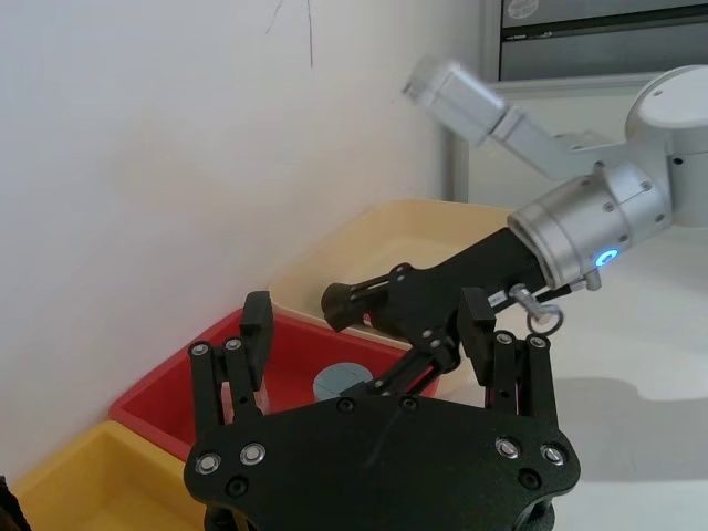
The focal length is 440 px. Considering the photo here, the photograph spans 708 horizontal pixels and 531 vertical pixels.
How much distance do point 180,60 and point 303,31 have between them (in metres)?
0.188

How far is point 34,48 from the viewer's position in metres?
0.286

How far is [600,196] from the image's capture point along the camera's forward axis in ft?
0.850

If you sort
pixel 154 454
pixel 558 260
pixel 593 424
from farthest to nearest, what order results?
pixel 593 424 → pixel 154 454 → pixel 558 260

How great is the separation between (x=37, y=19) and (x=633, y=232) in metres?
0.404

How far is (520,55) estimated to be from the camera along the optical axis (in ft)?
3.526

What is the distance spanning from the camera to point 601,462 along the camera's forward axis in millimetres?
373

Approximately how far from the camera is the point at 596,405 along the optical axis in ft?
1.402

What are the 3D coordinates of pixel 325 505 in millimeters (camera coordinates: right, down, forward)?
(-6, 54, 98)

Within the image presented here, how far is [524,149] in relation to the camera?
0.237 metres

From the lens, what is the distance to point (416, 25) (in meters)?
0.767

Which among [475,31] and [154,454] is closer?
[154,454]

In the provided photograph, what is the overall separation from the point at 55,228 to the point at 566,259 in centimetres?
35.1

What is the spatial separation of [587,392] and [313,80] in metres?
0.478

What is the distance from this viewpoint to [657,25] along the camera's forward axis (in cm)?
93.5

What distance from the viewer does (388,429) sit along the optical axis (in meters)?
0.114

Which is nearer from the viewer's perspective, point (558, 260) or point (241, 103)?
point (558, 260)

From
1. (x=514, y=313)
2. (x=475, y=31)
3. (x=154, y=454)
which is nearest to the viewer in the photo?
(x=154, y=454)

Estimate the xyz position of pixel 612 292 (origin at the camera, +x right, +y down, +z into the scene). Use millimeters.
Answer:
(356, 37, 594)

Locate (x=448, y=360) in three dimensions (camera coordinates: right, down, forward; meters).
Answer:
(0.053, 0.052, 0.242)

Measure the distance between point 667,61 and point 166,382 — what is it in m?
1.171

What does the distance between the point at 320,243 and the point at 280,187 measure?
5.15 inches

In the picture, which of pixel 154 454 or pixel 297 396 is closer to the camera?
pixel 154 454
